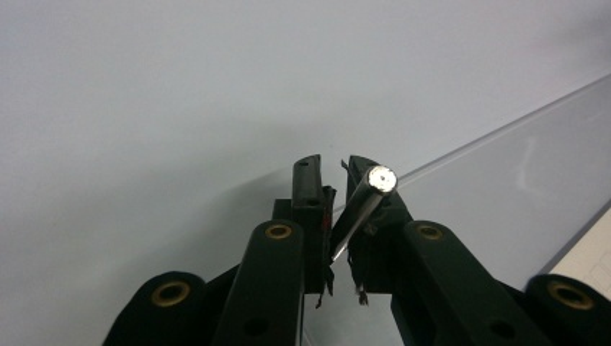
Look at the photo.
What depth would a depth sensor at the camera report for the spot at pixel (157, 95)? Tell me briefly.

It's roughly 140 mm from the lens.

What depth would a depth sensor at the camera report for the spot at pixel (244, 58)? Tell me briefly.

It's roughly 160 mm from the lens.

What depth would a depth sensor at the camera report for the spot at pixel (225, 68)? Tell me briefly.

It's roughly 155 mm from the lens.

